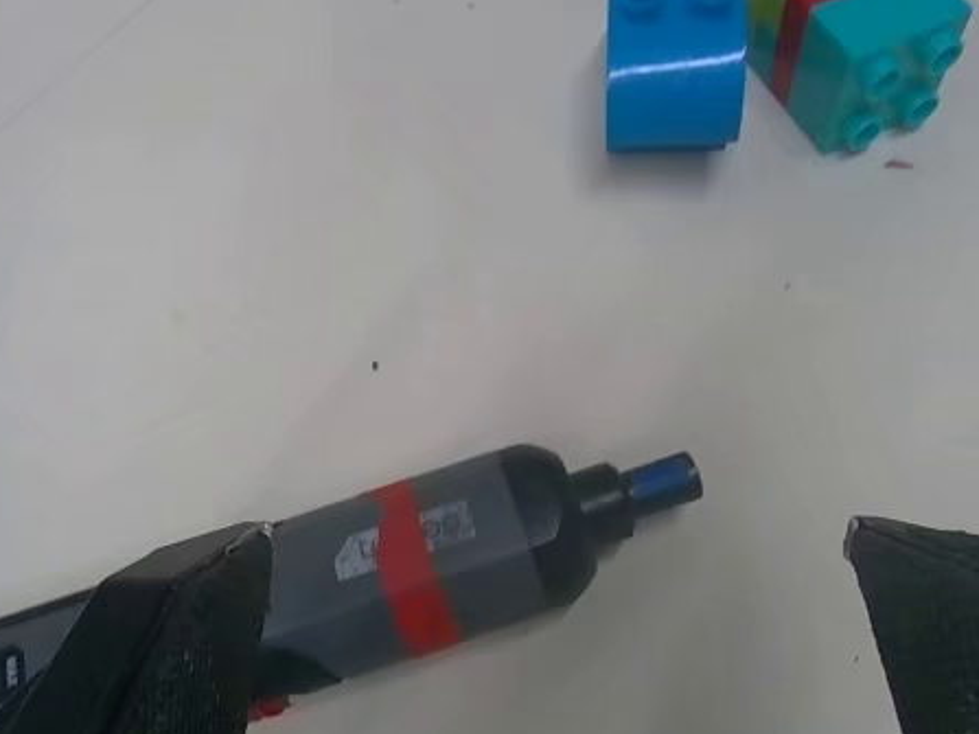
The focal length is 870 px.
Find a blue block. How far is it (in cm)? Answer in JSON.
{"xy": [675, 33], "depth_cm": 18.7}
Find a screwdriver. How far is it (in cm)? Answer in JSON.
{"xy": [401, 570], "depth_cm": 15.1}
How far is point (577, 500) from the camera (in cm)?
15.9
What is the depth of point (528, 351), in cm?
20.1
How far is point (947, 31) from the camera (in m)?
0.188
